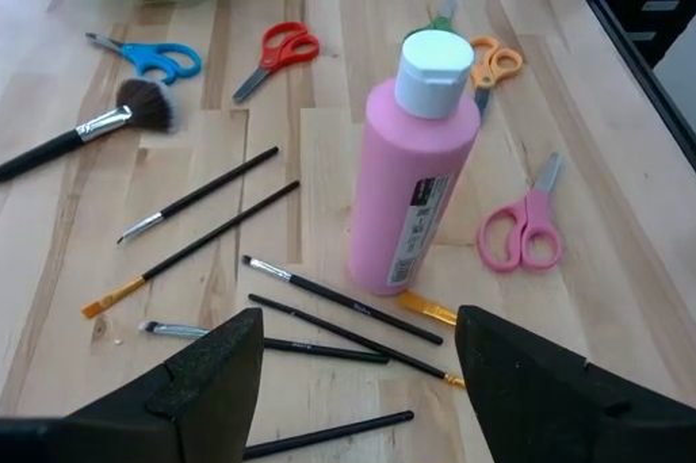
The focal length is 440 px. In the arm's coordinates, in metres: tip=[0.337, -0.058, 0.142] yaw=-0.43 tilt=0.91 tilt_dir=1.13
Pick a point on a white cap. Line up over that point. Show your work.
White cap: pixel (433, 76)
Going straight down, the gripper lands at: (335, 433)
Error right in the image ≈ 0.031 m
Error up in the image ≈ 0.097 m
Image right, in the arm's axes = (cos(yaw), sin(yaw)) = (cos(-0.43), sin(-0.43)) = (0.909, -0.417)
Image up, in the arm's axes = (-sin(yaw), cos(yaw)) = (0.417, 0.909)
Move = error right × image right + error up × image up = 0.031 × (0.909, -0.417) + 0.097 × (0.417, 0.909) = (0.069, 0.075) m
Goal = tip + move = (0.337, -0.058) + (0.069, 0.075) = (0.406, 0.017) m
Length of the move = √(0.069² + 0.075²) = 0.102 m
Lined up already (within 0.02 m)? 0.102 ≥ 0.02, so no
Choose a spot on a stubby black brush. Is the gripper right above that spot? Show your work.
Stubby black brush: pixel (58, 145)
Going straight down, the gripper lands at: (335, 433)
Error right in the image ≈ -0.217 m
Error up in the image ≈ 0.209 m
Image right, in the arm's axes = (cos(yaw), sin(yaw)) = (cos(-0.43), sin(-0.43)) = (0.909, -0.417)
Image up, in the arm's axes = (-sin(yaw), cos(yaw)) = (0.417, 0.909)
Move = error right × image right + error up × image up = -0.217 × (0.909, -0.417) + 0.209 × (0.417, 0.909) = (-0.110, 0.280) m
Goal = tip + move = (0.337, -0.058) + (-0.110, 0.280) = (0.227, 0.222) m
Length of the move = √((-0.110)² + 0.280²) = 0.301 m
Lined up (within 0.02 m)? 0.301 ≥ 0.02, so no
